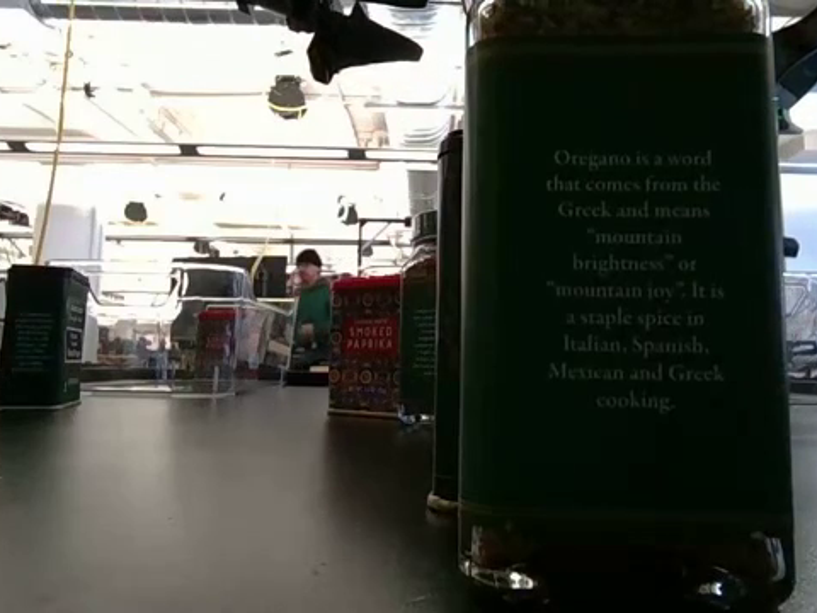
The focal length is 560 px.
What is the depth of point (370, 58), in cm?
46.7
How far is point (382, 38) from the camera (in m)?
0.46
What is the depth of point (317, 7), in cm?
43.5
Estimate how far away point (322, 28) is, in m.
0.46
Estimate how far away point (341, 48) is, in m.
0.46
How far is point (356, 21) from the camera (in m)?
0.47
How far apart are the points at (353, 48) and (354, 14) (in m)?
0.03
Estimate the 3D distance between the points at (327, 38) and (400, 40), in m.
0.06
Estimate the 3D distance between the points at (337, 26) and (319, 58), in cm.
3.1
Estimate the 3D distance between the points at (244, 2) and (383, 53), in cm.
11.4
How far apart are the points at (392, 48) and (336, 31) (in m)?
0.05
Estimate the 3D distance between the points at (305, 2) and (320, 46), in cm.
3.6
